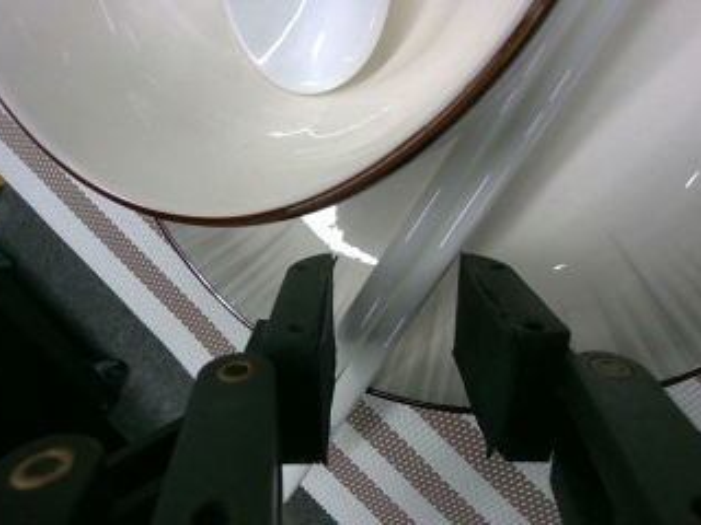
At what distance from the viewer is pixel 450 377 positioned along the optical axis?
0.120 meters

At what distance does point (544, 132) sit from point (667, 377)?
0.061 meters

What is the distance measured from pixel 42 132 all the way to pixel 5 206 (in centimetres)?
155.0

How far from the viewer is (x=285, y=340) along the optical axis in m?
0.074

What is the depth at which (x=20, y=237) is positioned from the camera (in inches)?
52.65

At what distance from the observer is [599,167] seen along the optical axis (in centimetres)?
11.1

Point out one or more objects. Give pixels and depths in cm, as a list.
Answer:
- chopstick (445,219): 11.0 cm

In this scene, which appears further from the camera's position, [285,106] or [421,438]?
[421,438]

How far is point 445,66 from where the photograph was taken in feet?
0.339

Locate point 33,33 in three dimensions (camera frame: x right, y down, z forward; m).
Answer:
(-0.063, -0.045, 0.094)

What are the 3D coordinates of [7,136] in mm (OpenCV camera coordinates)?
(-145, -53, 201)

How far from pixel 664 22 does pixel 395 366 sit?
0.101 meters

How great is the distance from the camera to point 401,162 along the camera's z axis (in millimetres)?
60

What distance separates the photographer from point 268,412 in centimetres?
6.1

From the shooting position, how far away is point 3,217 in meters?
1.349

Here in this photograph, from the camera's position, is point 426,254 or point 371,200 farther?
point 371,200

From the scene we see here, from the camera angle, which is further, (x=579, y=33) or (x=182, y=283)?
(x=182, y=283)

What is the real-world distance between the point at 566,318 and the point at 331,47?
88mm
